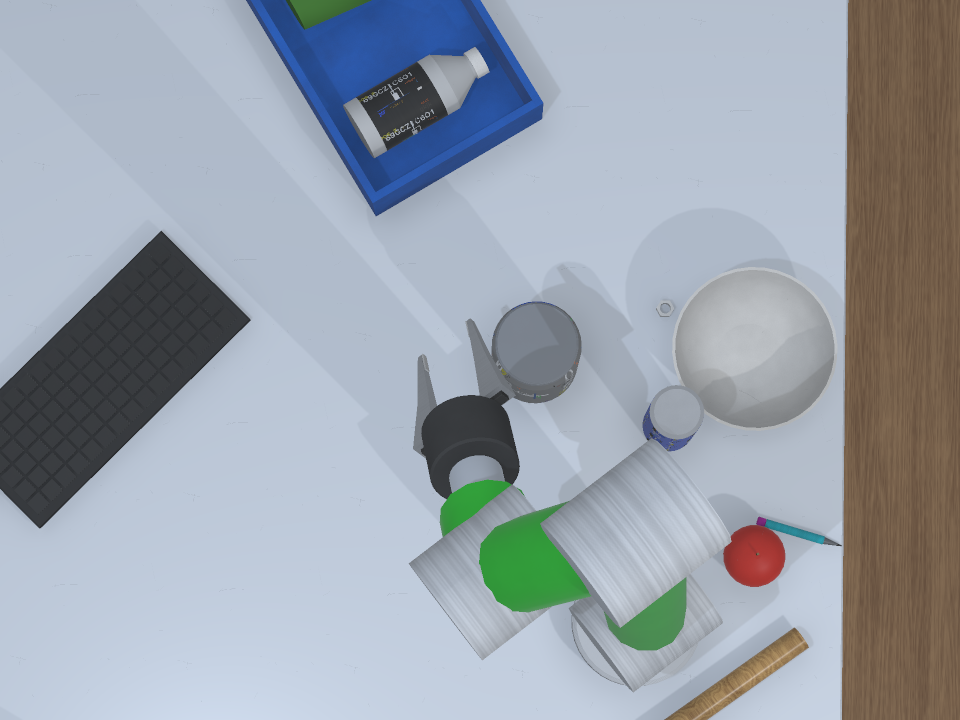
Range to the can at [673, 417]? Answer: 261 cm
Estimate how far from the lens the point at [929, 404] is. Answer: 357 cm
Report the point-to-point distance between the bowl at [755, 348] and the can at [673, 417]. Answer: 18 cm
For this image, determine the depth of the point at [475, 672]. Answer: 271 cm
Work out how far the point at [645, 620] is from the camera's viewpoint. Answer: 227 cm
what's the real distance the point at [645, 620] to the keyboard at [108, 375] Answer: 73 cm
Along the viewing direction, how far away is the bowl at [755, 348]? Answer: 275 cm
